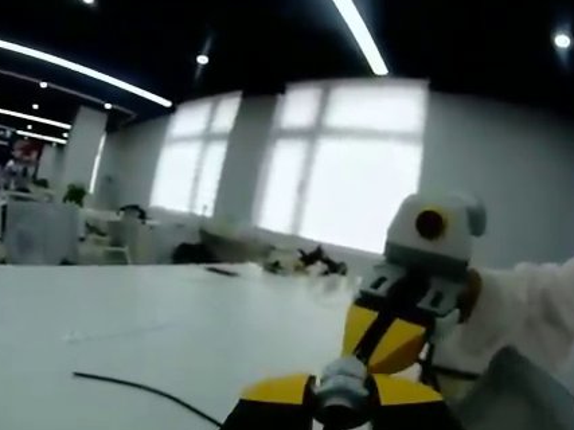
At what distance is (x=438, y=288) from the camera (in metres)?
0.190

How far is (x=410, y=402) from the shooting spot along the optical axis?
0.231ft

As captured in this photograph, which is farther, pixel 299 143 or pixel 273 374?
pixel 299 143

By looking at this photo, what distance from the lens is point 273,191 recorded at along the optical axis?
3099 millimetres

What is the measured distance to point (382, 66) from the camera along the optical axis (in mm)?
2225

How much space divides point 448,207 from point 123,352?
1.995 feet

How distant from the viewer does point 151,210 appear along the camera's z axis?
13.965ft

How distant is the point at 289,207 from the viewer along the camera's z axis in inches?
117.17

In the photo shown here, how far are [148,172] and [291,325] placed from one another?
4441 millimetres

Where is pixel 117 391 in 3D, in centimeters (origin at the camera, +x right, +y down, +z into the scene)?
(-29.4, 26.7, 33.7)

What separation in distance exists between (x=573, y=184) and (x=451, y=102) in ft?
4.527

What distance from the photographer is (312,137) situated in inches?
115.44

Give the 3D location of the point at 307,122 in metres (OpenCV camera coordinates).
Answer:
(0.192, -1.004, 2.992)

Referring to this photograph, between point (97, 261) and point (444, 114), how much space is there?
3473mm

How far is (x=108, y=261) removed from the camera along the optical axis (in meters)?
2.300

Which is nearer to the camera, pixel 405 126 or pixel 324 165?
pixel 405 126

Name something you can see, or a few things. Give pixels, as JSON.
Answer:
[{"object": "small white cable gland", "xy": [342, 380]}]

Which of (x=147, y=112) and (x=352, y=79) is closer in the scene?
(x=352, y=79)
